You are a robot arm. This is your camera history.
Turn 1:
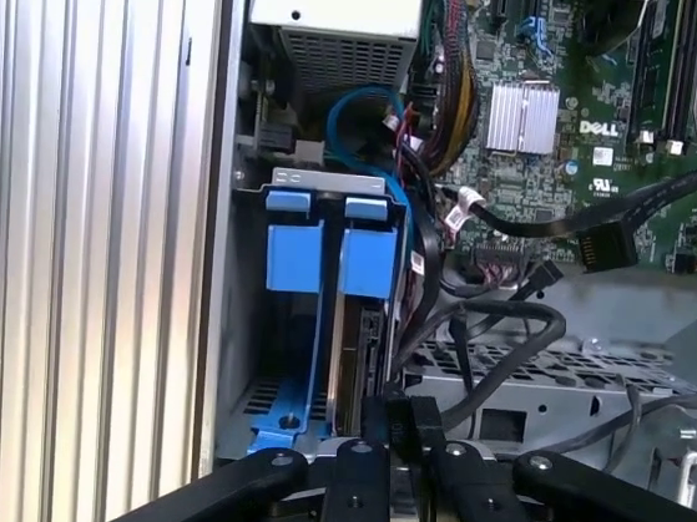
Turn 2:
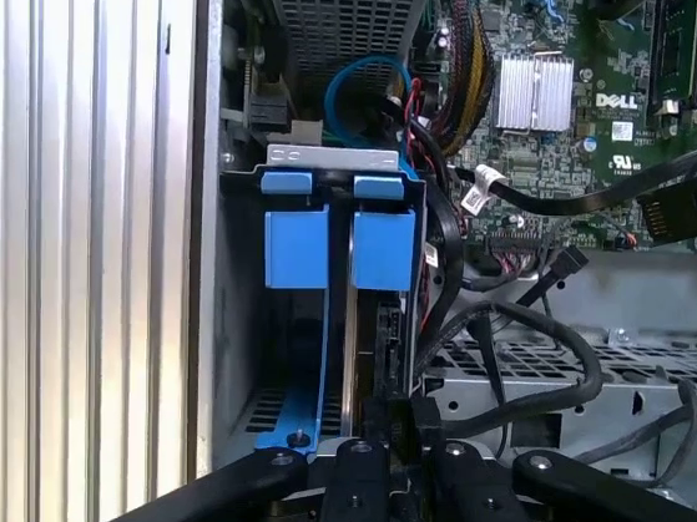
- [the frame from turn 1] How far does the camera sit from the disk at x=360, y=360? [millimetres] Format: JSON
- {"result_mm": 202}
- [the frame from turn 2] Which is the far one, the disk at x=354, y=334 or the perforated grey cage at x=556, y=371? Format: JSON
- {"result": "perforated grey cage"}
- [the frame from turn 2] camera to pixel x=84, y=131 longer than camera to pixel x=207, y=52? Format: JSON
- {"result": true}
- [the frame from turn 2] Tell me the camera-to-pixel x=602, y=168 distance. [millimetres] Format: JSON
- {"result_mm": 301}
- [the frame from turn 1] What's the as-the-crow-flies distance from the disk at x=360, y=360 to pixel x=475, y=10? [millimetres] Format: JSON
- {"result_mm": 244}
